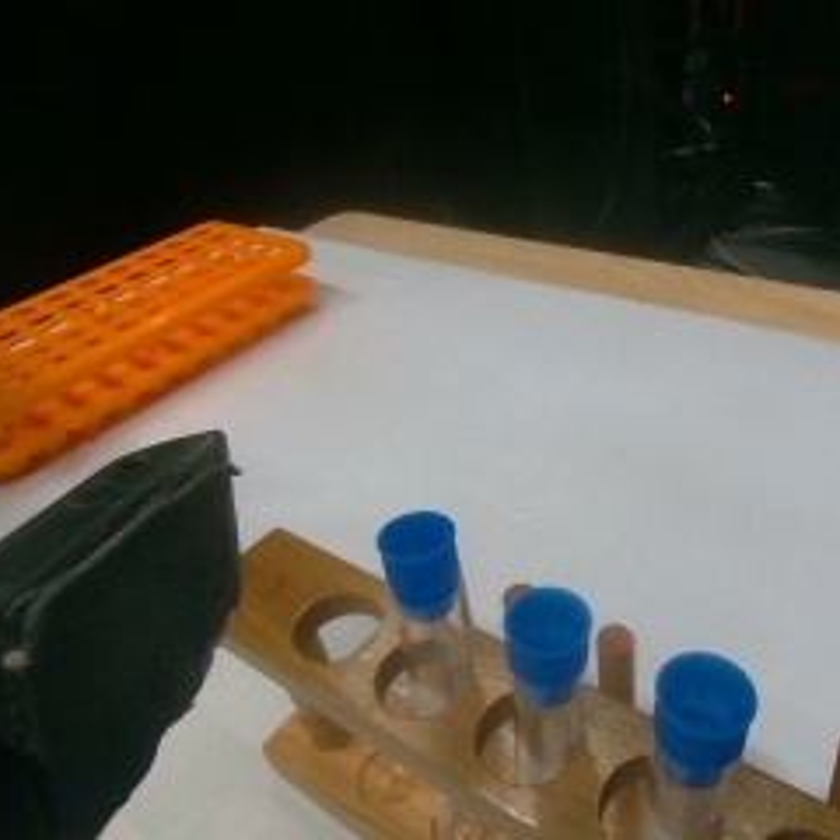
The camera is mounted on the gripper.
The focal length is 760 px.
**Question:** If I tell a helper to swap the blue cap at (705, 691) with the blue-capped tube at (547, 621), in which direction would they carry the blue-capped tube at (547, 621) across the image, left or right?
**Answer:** right

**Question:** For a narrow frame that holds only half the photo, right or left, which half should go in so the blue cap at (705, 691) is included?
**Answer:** right

